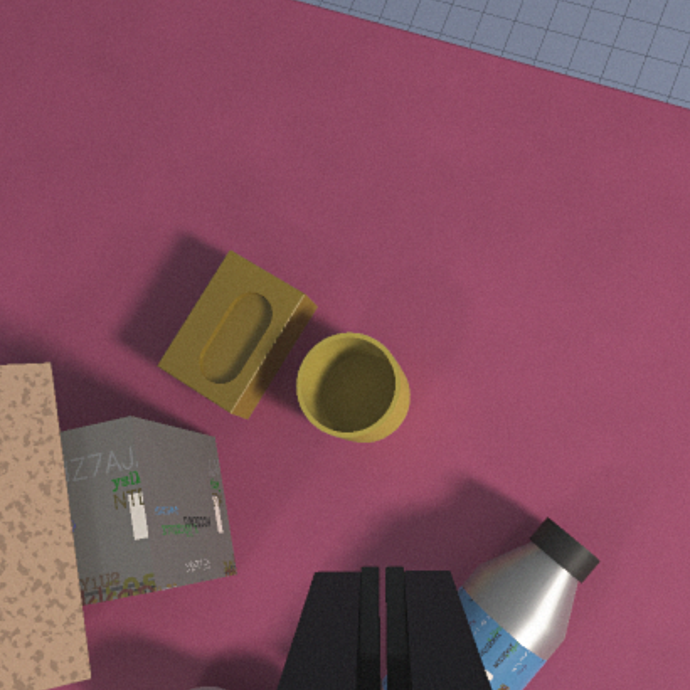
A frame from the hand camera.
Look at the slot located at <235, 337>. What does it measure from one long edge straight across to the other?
About 2.3 centimeters
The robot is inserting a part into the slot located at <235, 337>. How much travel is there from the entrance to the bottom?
About 0.5 centimeters
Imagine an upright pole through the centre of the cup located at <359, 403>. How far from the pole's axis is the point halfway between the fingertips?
About 9.4 centimeters
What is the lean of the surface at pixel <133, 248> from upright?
About 90°
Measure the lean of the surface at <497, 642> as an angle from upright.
About 86°
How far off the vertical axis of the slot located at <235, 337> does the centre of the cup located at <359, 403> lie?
About 6.6 centimeters
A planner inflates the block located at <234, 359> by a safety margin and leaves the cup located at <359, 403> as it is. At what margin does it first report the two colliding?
About 2.2 centimeters
